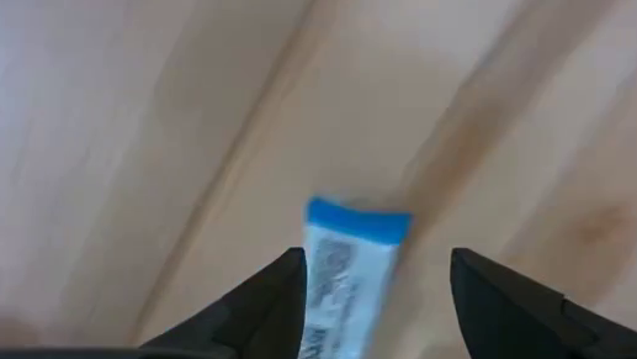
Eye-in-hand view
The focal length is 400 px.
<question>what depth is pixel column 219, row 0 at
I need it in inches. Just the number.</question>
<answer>5.1</answer>
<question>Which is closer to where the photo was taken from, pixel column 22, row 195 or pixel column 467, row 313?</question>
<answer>pixel column 467, row 313</answer>
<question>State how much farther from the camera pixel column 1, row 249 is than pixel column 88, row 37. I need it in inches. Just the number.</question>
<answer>0.8</answer>
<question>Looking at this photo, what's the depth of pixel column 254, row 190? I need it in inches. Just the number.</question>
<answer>5.6</answer>
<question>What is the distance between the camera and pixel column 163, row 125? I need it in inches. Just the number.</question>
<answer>5.5</answer>
